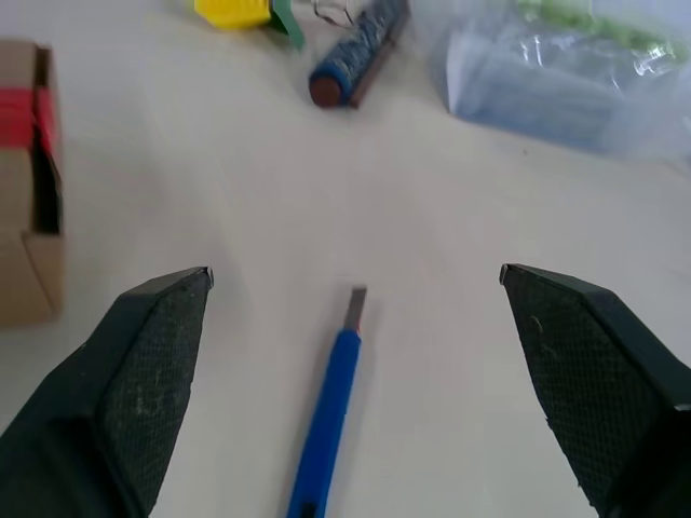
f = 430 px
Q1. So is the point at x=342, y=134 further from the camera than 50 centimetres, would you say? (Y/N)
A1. N

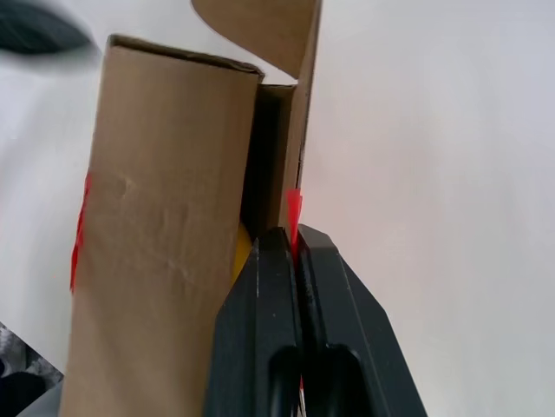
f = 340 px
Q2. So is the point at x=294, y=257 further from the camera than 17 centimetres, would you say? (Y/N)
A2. N

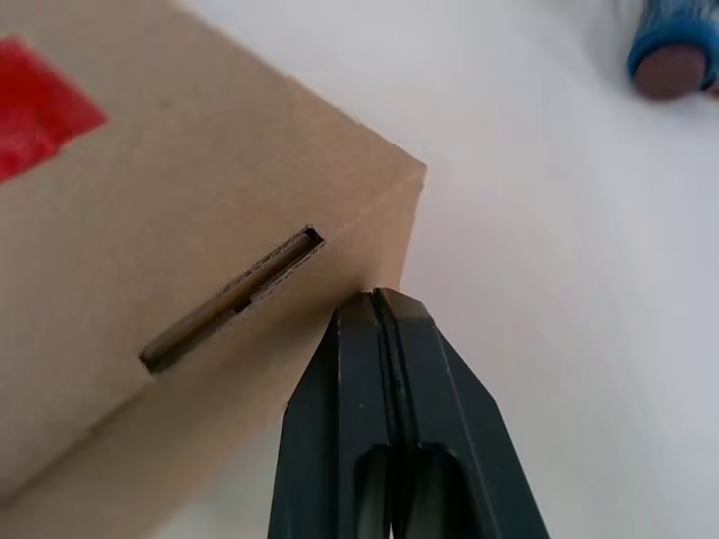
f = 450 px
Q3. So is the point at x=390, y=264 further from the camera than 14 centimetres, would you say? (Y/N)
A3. N

